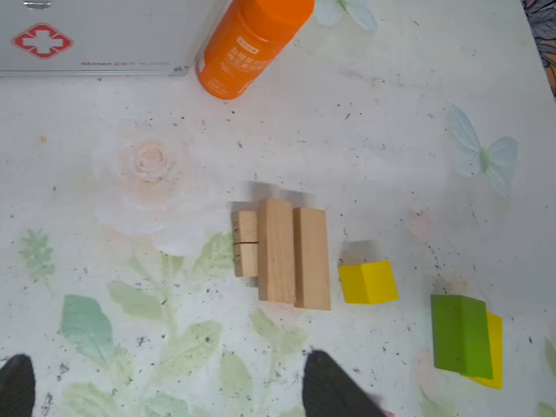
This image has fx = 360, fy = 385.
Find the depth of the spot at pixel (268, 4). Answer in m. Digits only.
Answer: 0.243
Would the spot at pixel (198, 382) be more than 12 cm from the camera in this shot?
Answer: yes
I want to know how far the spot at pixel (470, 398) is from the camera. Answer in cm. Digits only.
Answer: 41.2
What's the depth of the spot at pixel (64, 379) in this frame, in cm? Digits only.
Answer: 22.8
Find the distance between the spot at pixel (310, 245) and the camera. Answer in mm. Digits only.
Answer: 319
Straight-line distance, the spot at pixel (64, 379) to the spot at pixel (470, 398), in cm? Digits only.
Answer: 36.0
